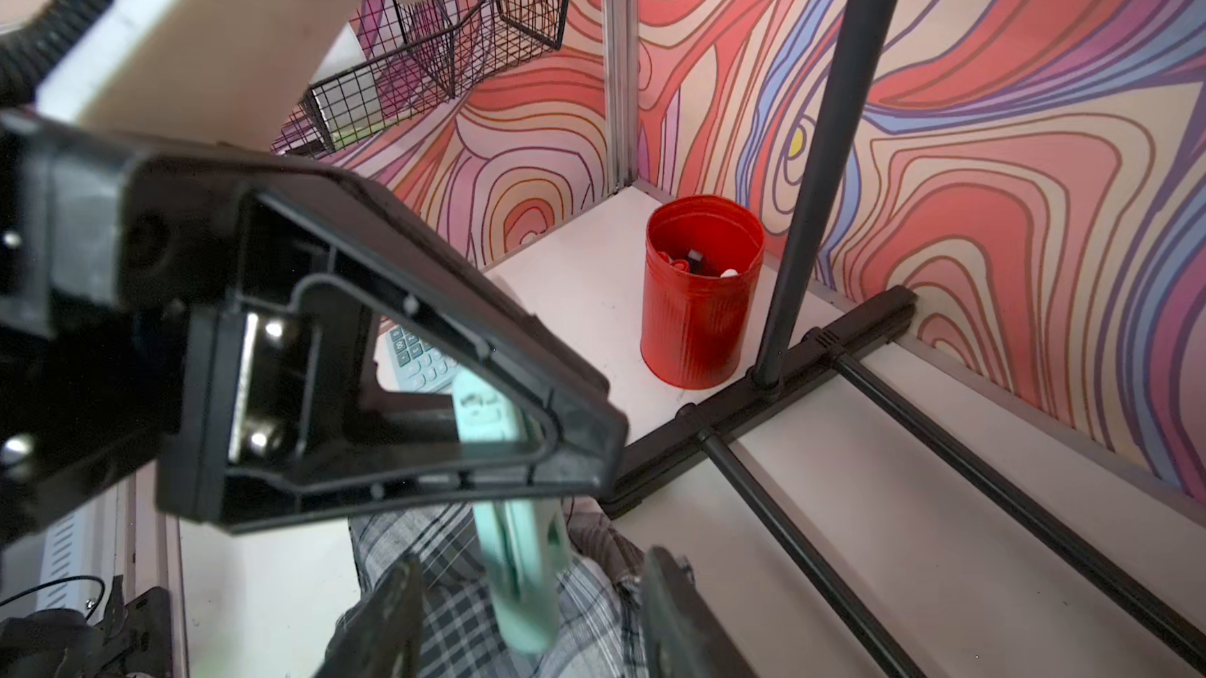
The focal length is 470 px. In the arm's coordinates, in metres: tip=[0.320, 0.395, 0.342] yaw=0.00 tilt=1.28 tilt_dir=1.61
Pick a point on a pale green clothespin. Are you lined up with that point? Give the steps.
Pale green clothespin: pixel (520, 584)
Where the gripper would land if it went straight down: (541, 581)
Gap right in the image ≈ -0.005 m
Gap up in the image ≈ 0.001 m
Image right, in the arm's axes = (cos(yaw), sin(yaw)) = (cos(0.00), sin(0.00)) = (1.000, 0.000)
Image up, in the arm's axes = (-sin(yaw), cos(yaw)) = (0.000, 1.000)
Move = gap right · image right + gap up · image up = -0.005 · (1.000, 0.000) + 0.001 · (0.000, 1.000) = (-0.005, 0.001) m
Goal = tip + move = (0.320, 0.395) + (-0.005, 0.001) = (0.315, 0.396) m
Length of the move = √((-0.005)² + 0.001²) = 0.005 m
Lined up (within 0.02 m)? 0.005 < 0.02, so yes
